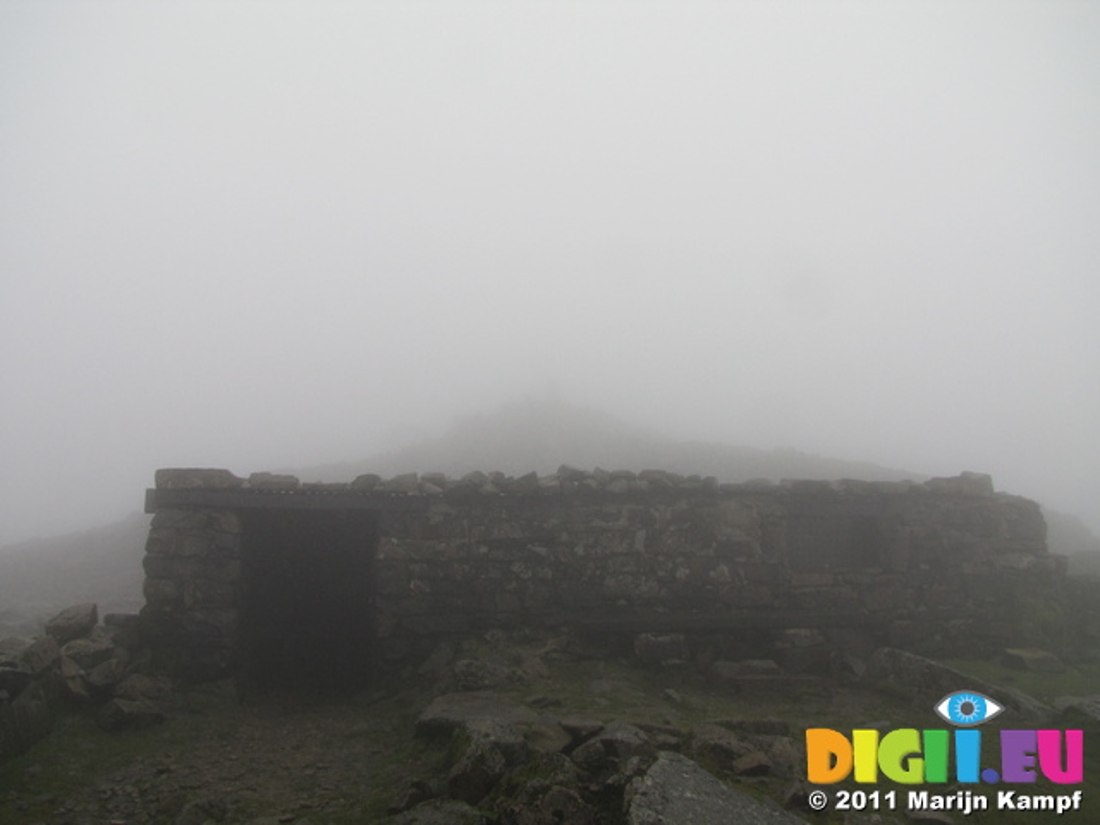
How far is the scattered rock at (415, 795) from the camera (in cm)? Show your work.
Opposite edges: (388, 809), (434, 787)
Actual size ≈ 37.4 cm
Apparent size = √((434 - 388)² + (809 - 787)²) = 51 px
Focal length ≈ 690 px
Depth = focal length · actual size / apparent size = 690 · 37.4 / 51 = 506.0 cm
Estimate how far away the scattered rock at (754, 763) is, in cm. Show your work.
Opposite edges: (732, 765), (772, 763)
Actual size ≈ 28.4 cm
Apparent size = √((772 - 732)² + (765 - 763)²) = 40 px
Depth = focal length · actual size / apparent size = 690 · 28.4 / 40 = 489.9 cm
